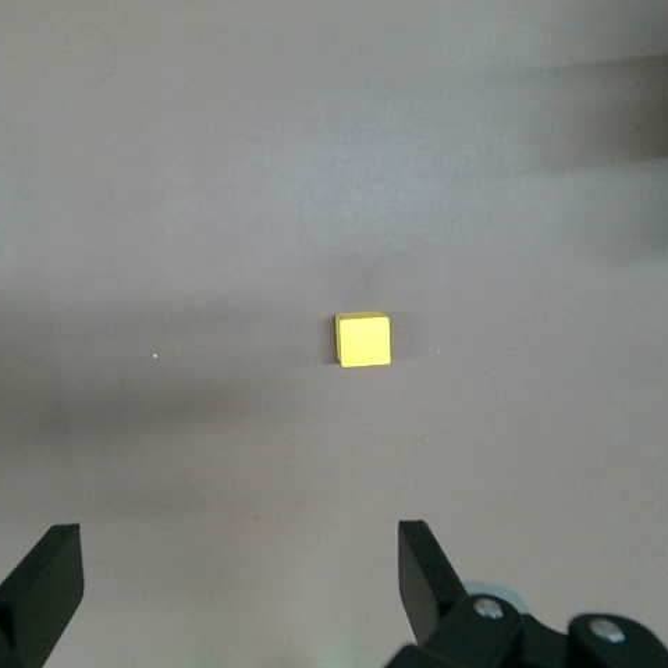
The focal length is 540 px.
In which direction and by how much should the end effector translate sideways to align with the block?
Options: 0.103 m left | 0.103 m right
0.103 m right
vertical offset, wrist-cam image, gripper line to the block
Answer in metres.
0.010 m up
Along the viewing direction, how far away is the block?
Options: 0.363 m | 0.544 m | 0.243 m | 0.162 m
0.544 m
